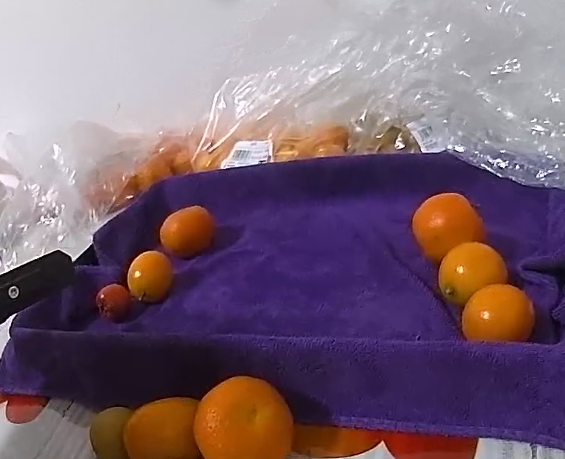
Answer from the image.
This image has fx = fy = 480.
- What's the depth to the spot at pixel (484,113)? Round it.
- 0.33 metres.
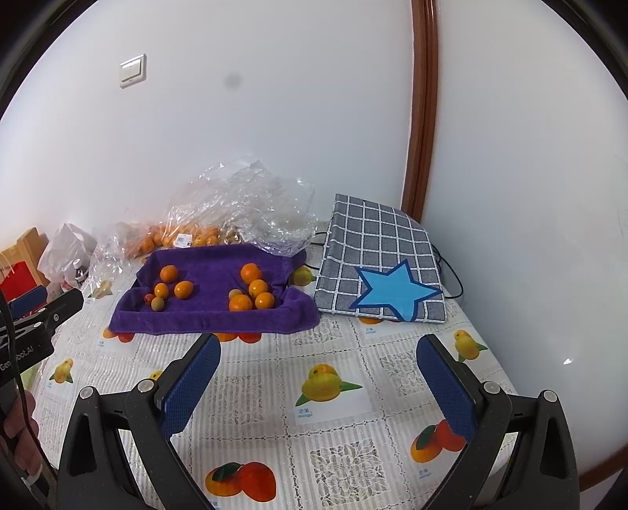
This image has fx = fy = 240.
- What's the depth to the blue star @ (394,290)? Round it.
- 0.42 metres.
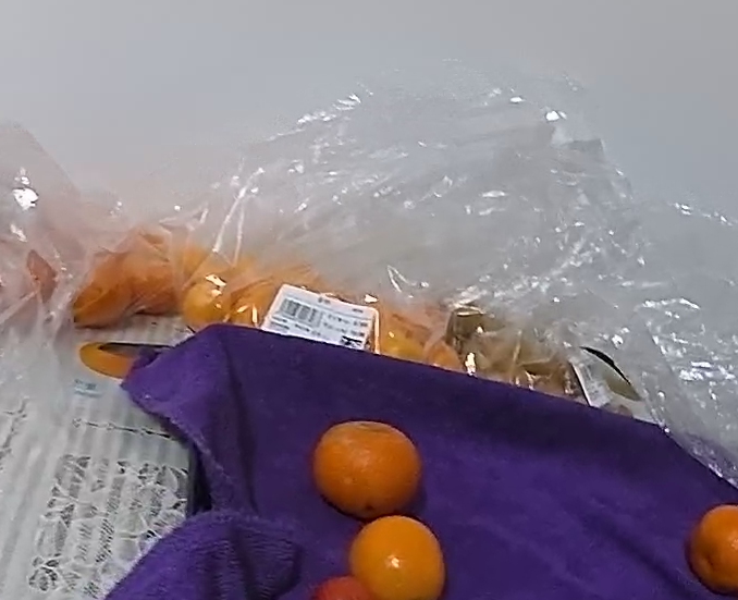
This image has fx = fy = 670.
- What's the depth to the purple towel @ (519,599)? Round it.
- 0.23 metres.
